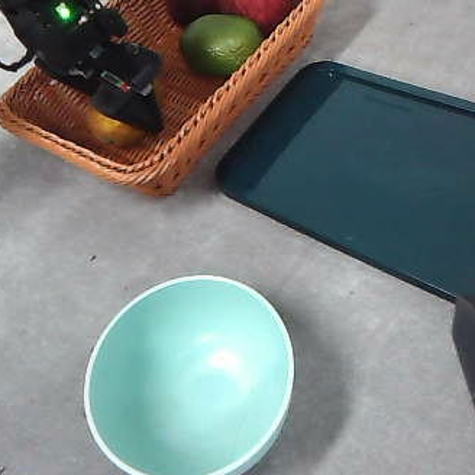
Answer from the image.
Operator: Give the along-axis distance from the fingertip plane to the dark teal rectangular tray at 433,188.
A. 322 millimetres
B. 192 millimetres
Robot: A
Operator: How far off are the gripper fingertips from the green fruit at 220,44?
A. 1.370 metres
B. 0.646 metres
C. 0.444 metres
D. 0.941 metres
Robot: C
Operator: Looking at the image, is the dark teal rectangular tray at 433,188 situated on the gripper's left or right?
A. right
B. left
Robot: A
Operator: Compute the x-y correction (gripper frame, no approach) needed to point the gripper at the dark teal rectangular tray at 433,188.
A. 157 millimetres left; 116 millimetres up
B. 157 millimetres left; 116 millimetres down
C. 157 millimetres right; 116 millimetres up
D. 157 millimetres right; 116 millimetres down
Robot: D
